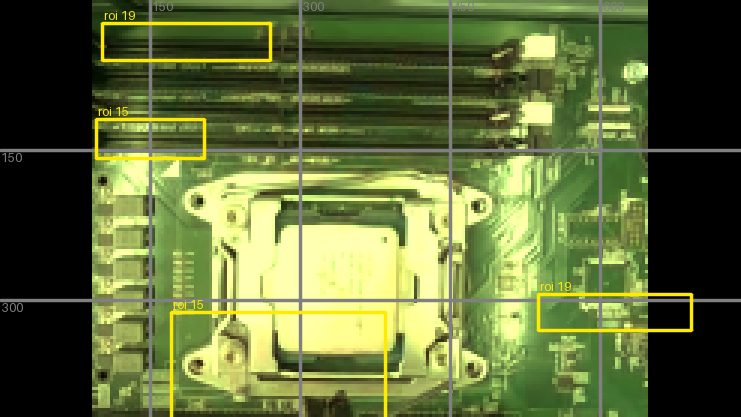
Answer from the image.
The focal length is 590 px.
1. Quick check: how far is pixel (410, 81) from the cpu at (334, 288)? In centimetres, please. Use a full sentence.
The cpu at (334, 288) lies at a distance from pixel (410, 81) of about 7 cm.
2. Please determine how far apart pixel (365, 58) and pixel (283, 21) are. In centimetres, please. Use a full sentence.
The distance separating pixel (365, 58) and pixel (283, 21) is roughly 3 cm.
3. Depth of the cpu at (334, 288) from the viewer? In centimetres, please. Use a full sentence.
The cpu at (334, 288) is at a depth of 19 cm.
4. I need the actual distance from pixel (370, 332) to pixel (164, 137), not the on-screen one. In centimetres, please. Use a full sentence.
The Euclidean distance from pixel (370, 332) to pixel (164, 137) measures 9 cm.
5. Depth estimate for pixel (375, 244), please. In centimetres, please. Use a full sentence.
As far as I can tell, pixel (375, 244) is 20 cm from the camera.
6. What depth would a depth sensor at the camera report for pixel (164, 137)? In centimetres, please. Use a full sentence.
As far as I can tell, pixel (164, 137) is 19 cm from the camera.
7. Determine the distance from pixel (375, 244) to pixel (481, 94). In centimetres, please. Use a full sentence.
A straight line from pixel (375, 244) to pixel (481, 94) would be 6 cm long.
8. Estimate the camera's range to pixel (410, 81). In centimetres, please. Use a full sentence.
The camera sees pixel (410, 81) at a depth of 20 cm.
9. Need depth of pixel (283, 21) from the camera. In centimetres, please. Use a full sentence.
The depth at pixel (283, 21) is 20 cm.
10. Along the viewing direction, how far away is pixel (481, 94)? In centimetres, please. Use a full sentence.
Seen from the camera, pixel (481, 94) lies at a depth of 20 cm.
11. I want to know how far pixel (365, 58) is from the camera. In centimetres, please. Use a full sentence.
Seen from the camera, pixel (365, 58) lies at a depth of 20 cm.
